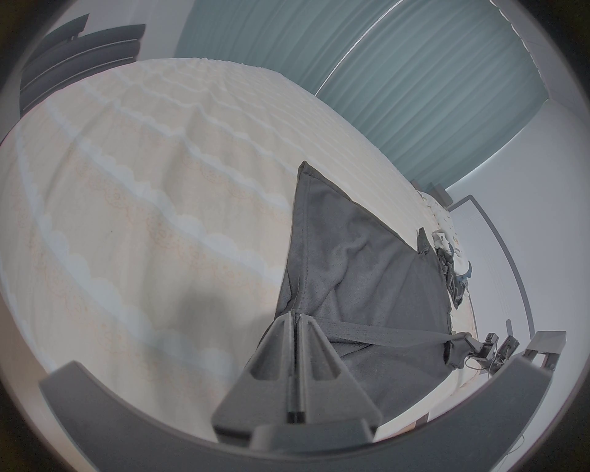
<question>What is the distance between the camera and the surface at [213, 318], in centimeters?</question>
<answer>9.0 centimeters</answer>
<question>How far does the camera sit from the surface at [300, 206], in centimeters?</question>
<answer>18.3 centimeters</answer>
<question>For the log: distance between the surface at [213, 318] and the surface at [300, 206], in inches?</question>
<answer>5.5 inches</answer>
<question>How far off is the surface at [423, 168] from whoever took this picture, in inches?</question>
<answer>53.6 inches</answer>
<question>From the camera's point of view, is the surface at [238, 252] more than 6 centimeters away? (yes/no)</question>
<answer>yes</answer>
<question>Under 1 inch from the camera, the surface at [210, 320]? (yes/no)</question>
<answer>no</answer>
